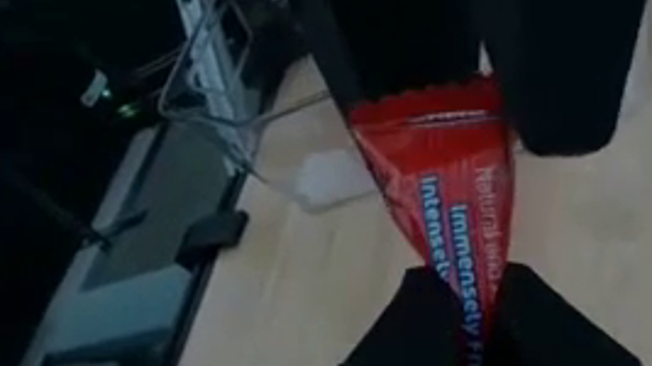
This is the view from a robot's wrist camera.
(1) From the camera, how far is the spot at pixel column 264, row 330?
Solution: About 0.447 m.
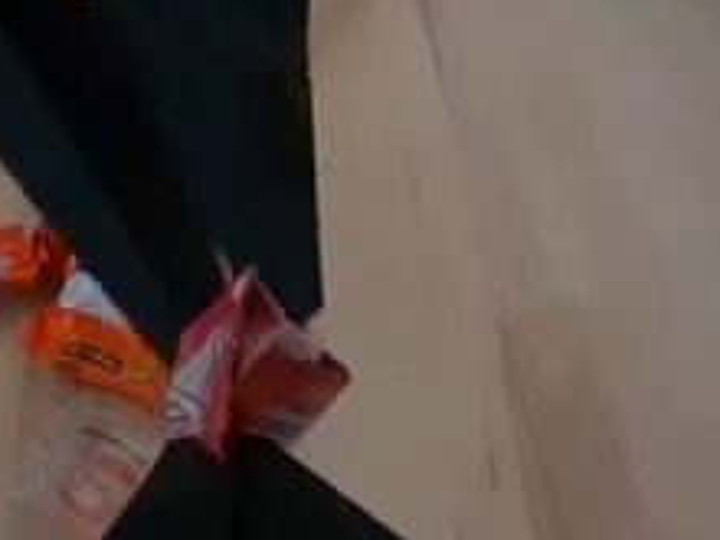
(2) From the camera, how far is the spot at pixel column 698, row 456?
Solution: About 0.271 m.
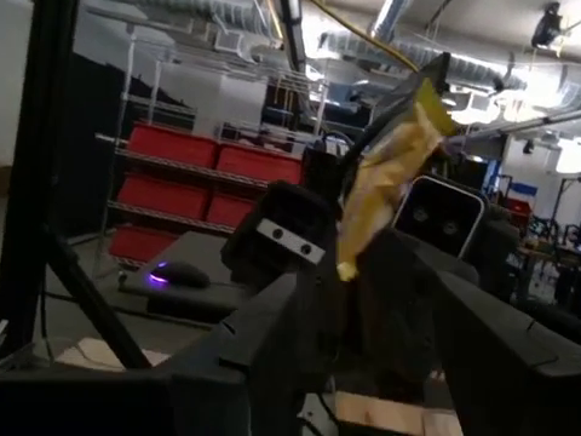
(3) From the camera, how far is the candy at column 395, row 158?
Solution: About 0.118 m.
